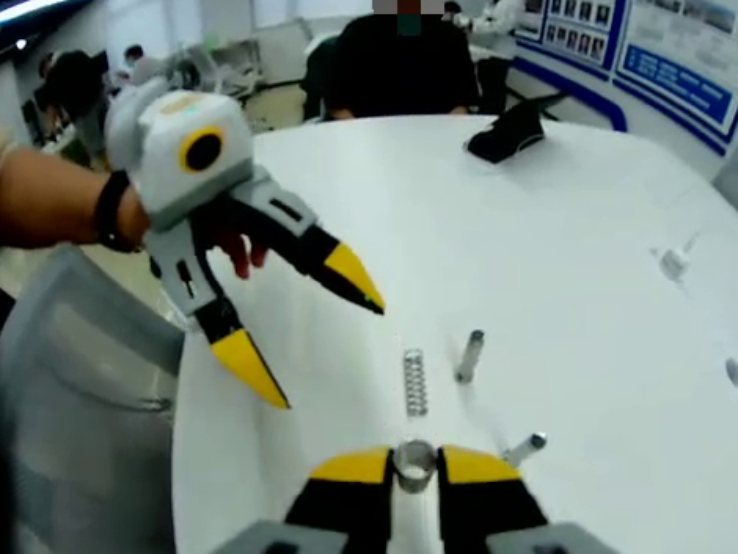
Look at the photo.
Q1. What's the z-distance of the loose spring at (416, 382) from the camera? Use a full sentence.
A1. The estimated depth of the loose spring at (416, 382) from the camera is 246mm.

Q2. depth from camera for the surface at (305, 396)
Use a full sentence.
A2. By my estimate, the surface at (305, 396) is 246mm from the camera.

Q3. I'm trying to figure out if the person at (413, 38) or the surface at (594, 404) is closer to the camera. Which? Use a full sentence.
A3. Checking the person at (413, 38) against the surface at (594, 404), the one with less depth is the surface at (594, 404).

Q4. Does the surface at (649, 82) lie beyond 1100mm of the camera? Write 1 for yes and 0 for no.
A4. 1

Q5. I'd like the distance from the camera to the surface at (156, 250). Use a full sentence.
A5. The camera's distance to the surface at (156, 250) comes out to 166mm.

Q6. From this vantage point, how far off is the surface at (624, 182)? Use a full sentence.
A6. Relative to the camera, the surface at (624, 182) sits at a depth of 469mm.

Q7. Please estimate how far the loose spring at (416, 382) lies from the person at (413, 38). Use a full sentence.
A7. The Euclidean distance from the loose spring at (416, 382) to the person at (413, 38) measures 979mm.

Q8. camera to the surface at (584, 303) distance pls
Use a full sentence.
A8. The range from the camera to the surface at (584, 303) is 288mm.

